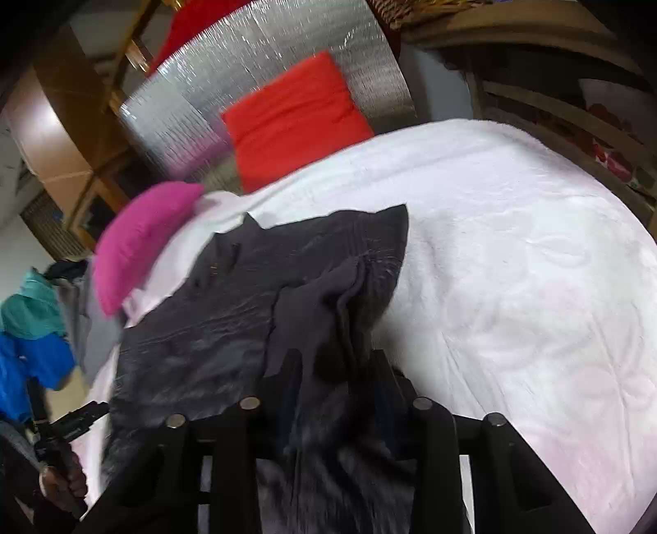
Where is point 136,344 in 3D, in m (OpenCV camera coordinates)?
(-0.304, 0.087, 0.297)

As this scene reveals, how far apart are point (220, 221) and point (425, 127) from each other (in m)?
0.513

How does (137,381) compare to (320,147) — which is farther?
(320,147)

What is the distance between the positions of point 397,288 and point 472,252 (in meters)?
0.080

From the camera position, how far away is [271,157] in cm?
60.6

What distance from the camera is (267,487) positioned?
0.131 meters

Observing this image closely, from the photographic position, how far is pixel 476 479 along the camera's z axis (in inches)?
2.11

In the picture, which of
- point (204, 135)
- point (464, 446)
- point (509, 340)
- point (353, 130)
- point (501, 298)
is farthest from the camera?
point (204, 135)

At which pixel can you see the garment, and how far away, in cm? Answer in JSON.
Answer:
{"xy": [230, 311], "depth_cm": 22.8}

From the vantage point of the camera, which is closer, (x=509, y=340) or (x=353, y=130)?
(x=509, y=340)

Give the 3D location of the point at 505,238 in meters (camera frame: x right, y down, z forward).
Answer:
(0.165, -0.048, 0.195)

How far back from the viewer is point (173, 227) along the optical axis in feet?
1.654

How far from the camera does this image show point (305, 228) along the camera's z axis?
0.305 meters

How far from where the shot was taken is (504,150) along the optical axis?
0.273m

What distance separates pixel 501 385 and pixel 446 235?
15.3cm

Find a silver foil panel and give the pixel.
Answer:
(255, 69)

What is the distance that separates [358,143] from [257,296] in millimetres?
526

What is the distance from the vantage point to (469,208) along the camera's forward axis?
0.778 ft

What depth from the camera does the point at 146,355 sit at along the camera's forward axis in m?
0.258
